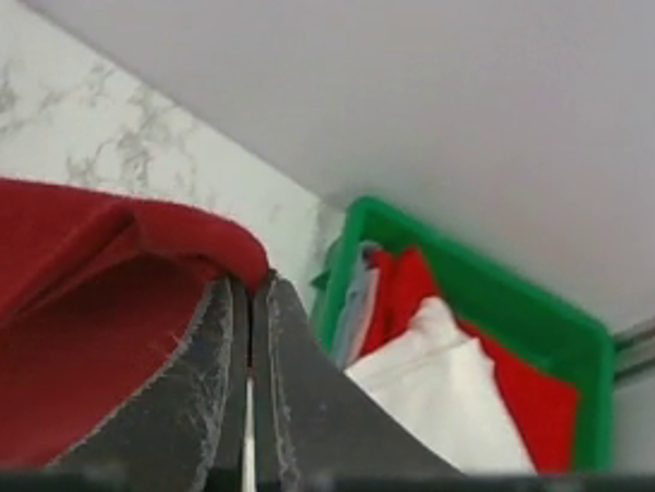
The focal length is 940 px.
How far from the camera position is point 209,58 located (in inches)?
26.42

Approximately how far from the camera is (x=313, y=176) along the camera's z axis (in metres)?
0.739

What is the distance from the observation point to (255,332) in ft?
0.392

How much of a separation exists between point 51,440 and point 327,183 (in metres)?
0.467

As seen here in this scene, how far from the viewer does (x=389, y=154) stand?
2.278 ft

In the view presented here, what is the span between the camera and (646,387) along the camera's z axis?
2.460 feet

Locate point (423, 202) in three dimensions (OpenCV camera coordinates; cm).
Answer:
(7.2, -3.4, 72.4)

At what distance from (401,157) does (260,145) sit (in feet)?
0.372

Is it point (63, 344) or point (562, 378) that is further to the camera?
point (562, 378)

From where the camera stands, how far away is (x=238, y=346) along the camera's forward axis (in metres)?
0.112

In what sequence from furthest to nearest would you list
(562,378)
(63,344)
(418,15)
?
(562,378) → (418,15) → (63,344)

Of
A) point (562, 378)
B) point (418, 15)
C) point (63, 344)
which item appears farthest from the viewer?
point (562, 378)

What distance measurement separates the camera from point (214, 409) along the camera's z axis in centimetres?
9.3

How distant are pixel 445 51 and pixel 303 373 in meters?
0.527

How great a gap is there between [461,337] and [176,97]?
0.279 m

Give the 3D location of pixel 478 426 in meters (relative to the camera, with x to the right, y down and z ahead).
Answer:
(0.101, 0.121, 0.656)

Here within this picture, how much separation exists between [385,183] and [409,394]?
171 mm

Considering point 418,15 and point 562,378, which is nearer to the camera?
point 418,15

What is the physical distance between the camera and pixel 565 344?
2.503ft

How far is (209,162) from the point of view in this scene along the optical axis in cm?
71.3

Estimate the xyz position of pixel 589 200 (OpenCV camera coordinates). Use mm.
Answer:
(182, -33, 669)

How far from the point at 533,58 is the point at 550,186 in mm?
114
